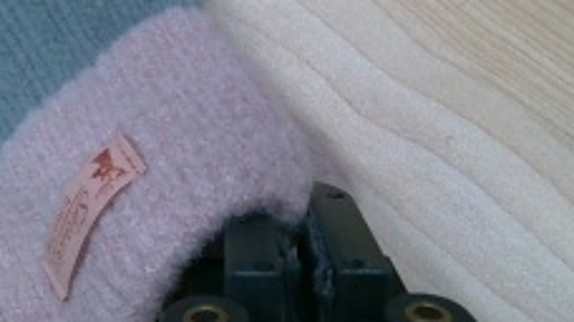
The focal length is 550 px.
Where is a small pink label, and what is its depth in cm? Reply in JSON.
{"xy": [114, 169], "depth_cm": 10.3}
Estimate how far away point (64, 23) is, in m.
0.146
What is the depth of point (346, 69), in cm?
15.3
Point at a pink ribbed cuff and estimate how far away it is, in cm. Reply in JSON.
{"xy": [169, 94], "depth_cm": 11.6}
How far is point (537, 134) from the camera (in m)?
0.144
